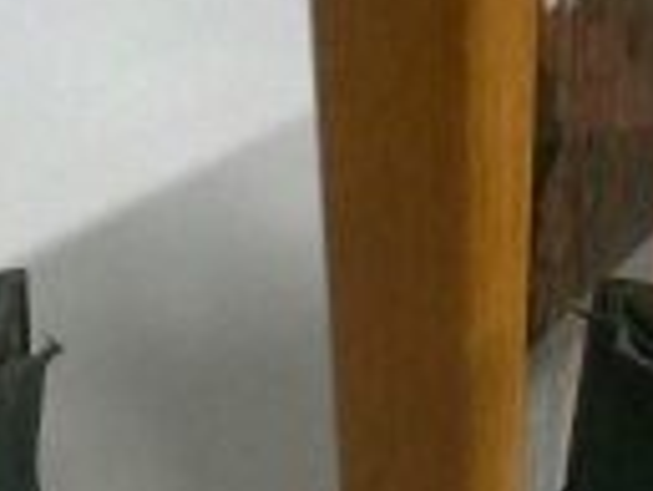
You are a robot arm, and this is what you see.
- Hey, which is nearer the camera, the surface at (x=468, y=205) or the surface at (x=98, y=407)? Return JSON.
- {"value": "surface at (x=468, y=205)"}
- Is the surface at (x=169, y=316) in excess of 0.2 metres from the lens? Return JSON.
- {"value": true}
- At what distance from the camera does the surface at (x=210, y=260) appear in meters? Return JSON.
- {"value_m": 0.274}
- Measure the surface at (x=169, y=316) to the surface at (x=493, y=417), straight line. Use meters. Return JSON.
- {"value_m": 0.147}
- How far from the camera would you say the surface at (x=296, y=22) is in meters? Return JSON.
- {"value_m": 0.369}
